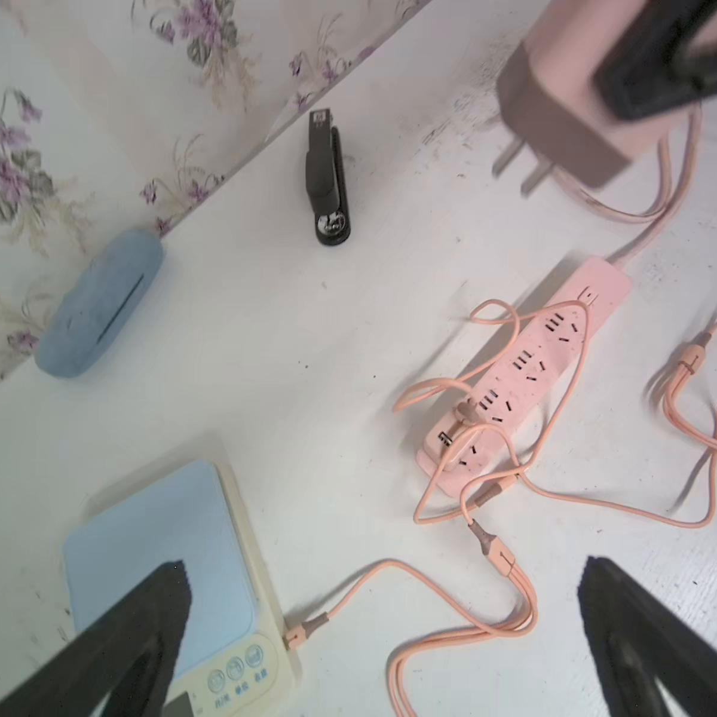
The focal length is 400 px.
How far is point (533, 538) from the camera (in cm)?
30.4
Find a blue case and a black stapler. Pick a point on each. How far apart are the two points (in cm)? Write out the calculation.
Blue case: at (98, 304), depth ≈ 38.7 cm
Black stapler: at (328, 187), depth ≈ 37.2 cm
Difference in the image plane ≈ 24.5 cm
Depth difference = 38.7 - 37.2 = 1.5 cm
Straight-line distance = √(difference in the image plane² + depth difference²) = √(24.5² + 1.5²) = 24.5 cm
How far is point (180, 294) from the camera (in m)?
0.42
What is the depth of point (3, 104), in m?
0.33
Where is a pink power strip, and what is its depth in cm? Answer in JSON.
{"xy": [533, 373], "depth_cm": 32.0}
